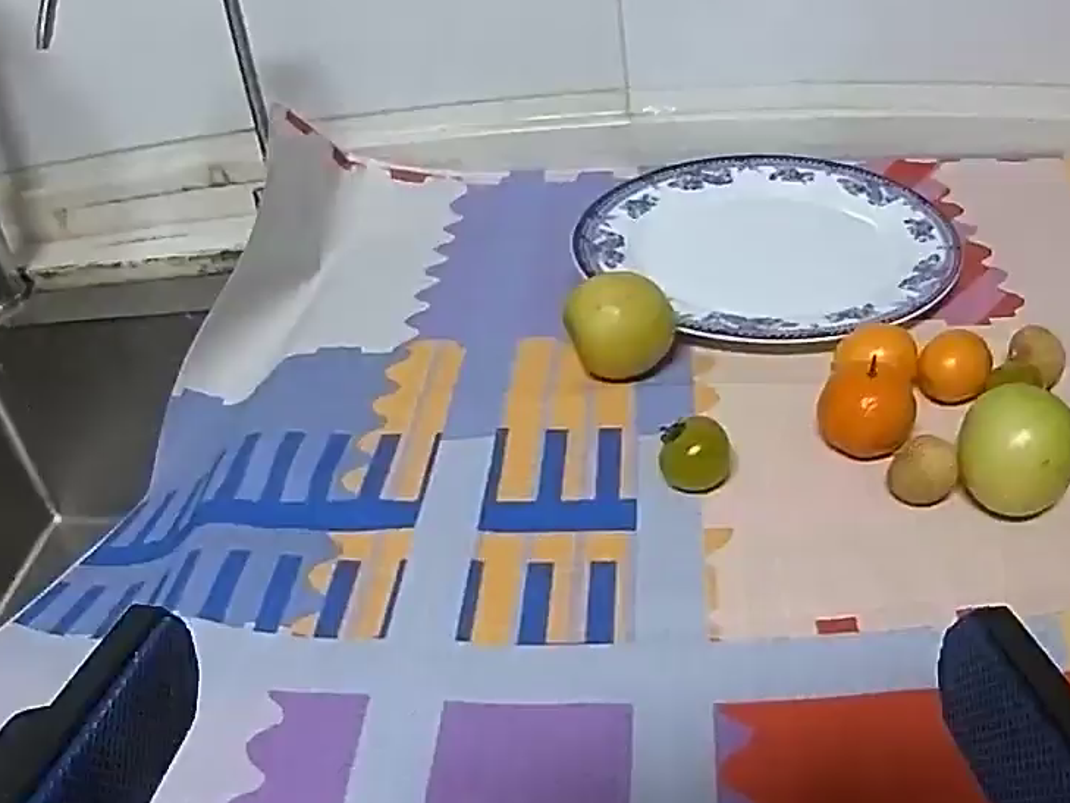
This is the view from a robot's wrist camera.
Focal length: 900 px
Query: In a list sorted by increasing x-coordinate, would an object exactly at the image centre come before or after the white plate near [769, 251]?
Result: before
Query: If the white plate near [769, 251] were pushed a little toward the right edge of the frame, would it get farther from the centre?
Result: yes
